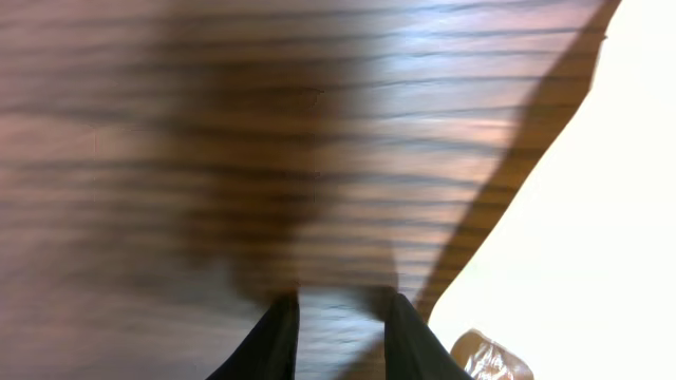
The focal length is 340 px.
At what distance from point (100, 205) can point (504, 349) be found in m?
0.12

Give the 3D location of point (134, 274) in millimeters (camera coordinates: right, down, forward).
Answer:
(-55, 22, 91)

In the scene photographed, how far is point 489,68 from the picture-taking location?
0.08 m

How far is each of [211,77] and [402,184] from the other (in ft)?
0.17

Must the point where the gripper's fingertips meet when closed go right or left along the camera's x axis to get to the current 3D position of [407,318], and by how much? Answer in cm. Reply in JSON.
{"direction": "right", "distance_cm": 1.7}

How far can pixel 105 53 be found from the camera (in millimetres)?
75

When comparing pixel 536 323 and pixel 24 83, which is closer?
pixel 24 83

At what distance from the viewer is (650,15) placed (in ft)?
0.26

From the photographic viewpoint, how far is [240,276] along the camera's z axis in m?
0.09

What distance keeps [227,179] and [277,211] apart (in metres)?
0.01

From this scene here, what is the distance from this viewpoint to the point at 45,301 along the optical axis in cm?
9.2

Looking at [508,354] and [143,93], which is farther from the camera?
[508,354]

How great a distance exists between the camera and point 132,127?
8.0 centimetres

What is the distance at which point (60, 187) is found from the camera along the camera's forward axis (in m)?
0.08

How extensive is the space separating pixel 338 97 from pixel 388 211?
31 millimetres

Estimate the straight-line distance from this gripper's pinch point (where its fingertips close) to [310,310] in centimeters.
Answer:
0.8

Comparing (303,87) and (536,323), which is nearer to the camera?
(303,87)

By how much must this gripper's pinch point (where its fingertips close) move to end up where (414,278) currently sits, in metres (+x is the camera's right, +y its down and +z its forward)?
(0.022, -0.009, 0.000)

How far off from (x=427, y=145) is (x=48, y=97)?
8.9cm

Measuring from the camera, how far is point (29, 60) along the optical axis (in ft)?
0.24

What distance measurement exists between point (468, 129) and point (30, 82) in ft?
0.33

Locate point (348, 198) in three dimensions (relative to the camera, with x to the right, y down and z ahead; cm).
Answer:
(0.2, 0.2, 8.8)

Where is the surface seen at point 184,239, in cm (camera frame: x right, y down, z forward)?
(-4.0, 1.2, 8.9)

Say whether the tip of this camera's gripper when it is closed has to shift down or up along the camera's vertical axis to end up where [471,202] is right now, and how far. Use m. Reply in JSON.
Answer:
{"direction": "up", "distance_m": 0.031}

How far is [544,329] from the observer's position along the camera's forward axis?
0.338 feet
